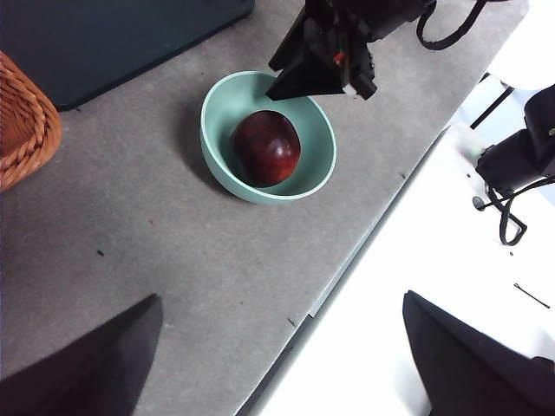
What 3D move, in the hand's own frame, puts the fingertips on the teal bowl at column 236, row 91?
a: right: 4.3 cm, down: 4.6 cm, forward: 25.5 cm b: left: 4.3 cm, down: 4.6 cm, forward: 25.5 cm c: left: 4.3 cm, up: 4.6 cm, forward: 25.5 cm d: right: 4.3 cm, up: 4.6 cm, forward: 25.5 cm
c
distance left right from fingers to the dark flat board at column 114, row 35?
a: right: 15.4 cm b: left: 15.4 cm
b
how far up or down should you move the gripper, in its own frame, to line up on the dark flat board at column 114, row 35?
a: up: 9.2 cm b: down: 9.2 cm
a
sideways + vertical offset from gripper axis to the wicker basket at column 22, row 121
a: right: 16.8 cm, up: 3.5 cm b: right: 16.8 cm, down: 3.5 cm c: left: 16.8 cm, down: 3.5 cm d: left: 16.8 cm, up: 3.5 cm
d
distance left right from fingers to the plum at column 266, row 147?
Left: 1.5 cm
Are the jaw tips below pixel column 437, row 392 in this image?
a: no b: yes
a
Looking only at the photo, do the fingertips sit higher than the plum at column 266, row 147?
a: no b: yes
a
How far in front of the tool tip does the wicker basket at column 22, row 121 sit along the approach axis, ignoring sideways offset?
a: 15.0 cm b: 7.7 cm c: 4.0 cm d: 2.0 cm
a
